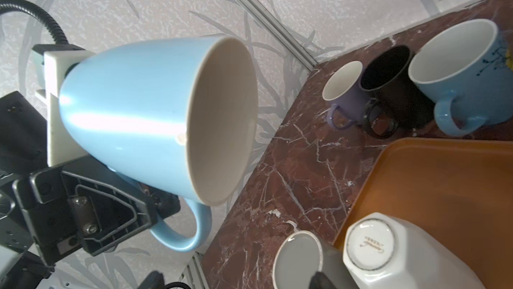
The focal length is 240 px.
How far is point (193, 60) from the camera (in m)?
0.11
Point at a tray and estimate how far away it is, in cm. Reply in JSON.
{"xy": [496, 197], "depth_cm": 25.5}
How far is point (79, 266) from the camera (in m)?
0.69
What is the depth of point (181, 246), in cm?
14.8
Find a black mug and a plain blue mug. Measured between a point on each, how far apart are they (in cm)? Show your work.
Black mug: at (388, 85), depth ≈ 34.6 cm
Plain blue mug: at (159, 102), depth ≈ 10.7 cm
Offset in the image plane ≈ 26.3 cm
Depth offset = 34.6 − 10.7 = 23.9 cm
Total distance = √(offset in the image plane² + depth offset²) = √(26.3² + 23.9²) = 35.5 cm
